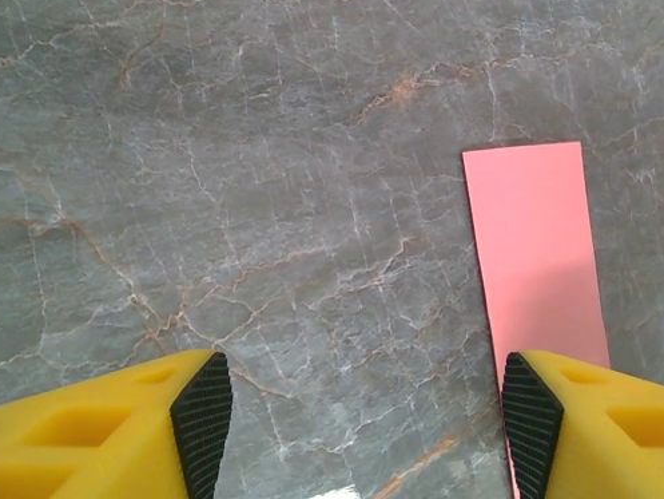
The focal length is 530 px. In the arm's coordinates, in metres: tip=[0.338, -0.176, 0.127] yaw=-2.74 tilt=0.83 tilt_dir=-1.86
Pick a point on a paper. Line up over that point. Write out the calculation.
Paper: pixel (533, 260)
Spot straight below the gripper: (187, 317)
Error right in the image ≈ 0.187 m
Error up in the image ≈ 0.017 m
Image right, in the arm's axes = (cos(yaw), sin(yaw)) = (cos(-2.74), sin(-2.74)) = (-0.920, -0.391)
Image up, in the arm's axes = (-sin(yaw), cos(yaw)) = (0.391, -0.920)
Move = error right · image right + error up · image up = 0.187 · (-0.920, -0.391) + 0.017 · (0.391, -0.920) = (-0.165, -0.089) m
Target = tip + move = (0.338, -0.176) + (-0.165, -0.089) = (0.173, -0.265) m
Distance to move = √((-0.165)² + (-0.089)²) = 0.187 m
Lined up before moving (within 0.02 m)? 0.187 ≥ 0.02, so no
